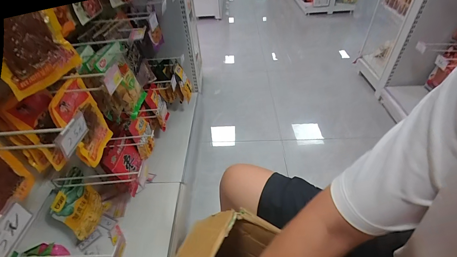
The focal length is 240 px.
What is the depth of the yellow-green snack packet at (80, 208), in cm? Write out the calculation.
Opposite edges: (59, 188), (98, 223)
True size ≈ 17.5 cm
Size in the image = √((98 - 59)² + (223 - 188)²) = 52 px
Distance from the camera = focal length × true size / size in the image = 240 × 17.5 / 52 = 80.8 cm
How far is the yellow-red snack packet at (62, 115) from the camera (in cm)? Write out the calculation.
Opposite edges: (60, 88), (102, 156)
True size ≈ 21.6 cm
Size in the image = √((102 - 60)² + (156 - 88)²) = 80 px
Distance from the camera = focal length × true size / size in the image = 240 × 21.6 / 80 = 64.8 cm
